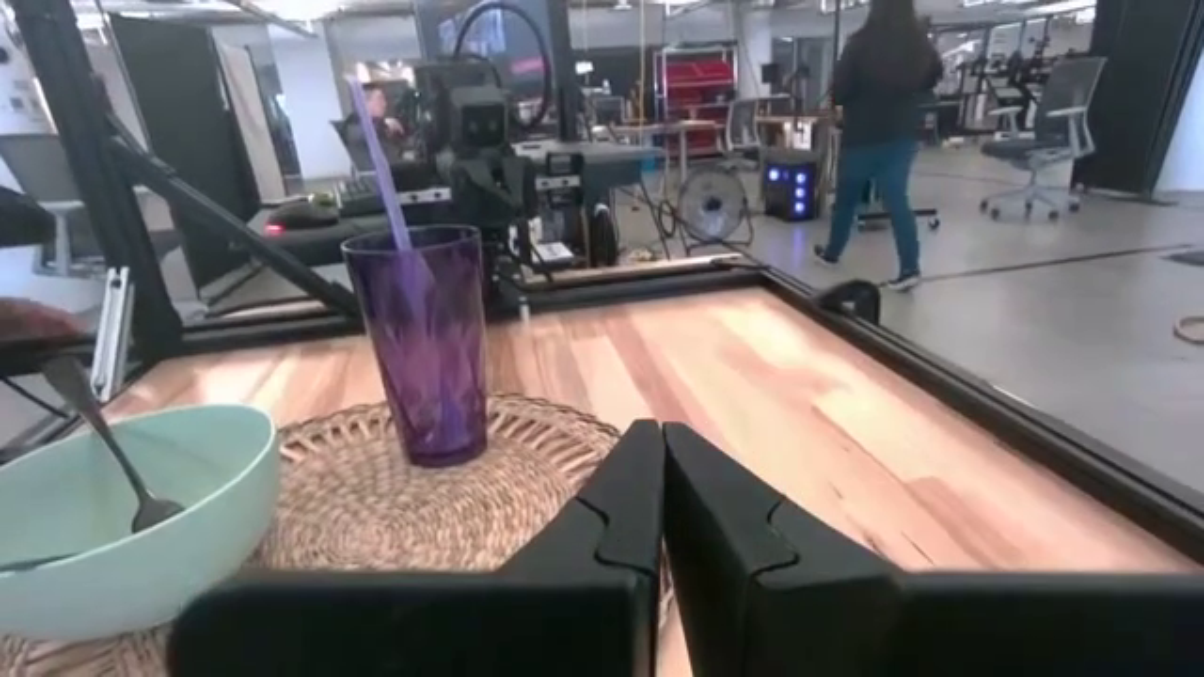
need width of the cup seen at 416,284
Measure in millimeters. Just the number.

73

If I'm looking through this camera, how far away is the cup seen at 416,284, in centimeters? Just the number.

37.5

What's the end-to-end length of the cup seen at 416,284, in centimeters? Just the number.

16.9

